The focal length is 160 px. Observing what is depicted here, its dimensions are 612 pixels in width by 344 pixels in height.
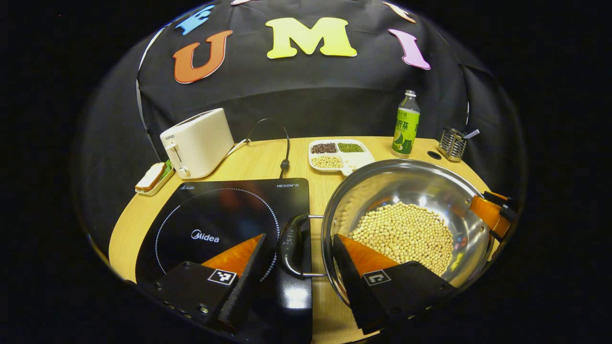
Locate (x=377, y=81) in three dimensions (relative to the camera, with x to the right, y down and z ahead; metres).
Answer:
(0.293, -0.427, 0.449)

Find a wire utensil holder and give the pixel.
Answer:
(451, 144)

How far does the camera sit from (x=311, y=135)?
1.954 ft

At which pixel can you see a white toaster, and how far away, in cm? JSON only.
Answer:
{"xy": [199, 142], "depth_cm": 29.5}

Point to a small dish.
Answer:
(158, 185)

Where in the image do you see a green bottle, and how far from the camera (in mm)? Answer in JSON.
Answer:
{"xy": [407, 124], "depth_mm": 283}

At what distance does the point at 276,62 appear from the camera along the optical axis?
41.9 cm

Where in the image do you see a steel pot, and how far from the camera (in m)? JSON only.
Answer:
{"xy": [430, 190], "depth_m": 0.194}

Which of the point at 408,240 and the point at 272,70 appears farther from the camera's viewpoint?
the point at 272,70

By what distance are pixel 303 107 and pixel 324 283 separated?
58.8 cm

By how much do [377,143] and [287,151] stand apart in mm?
277

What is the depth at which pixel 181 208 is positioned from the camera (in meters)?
0.188

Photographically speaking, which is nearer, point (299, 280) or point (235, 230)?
point (299, 280)

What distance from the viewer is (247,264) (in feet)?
0.281

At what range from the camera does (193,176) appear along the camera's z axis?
31.9 centimetres

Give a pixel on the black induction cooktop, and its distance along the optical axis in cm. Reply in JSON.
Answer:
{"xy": [215, 224], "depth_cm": 16.6}

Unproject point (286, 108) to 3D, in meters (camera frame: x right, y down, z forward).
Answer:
(-0.071, -0.288, 0.528)

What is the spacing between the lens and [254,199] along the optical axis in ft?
0.683

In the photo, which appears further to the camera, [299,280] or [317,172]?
[317,172]

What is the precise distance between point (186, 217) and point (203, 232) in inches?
2.10

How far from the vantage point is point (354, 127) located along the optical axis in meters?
0.580

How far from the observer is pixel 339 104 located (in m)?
0.524

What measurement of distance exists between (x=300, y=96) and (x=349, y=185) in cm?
47.9
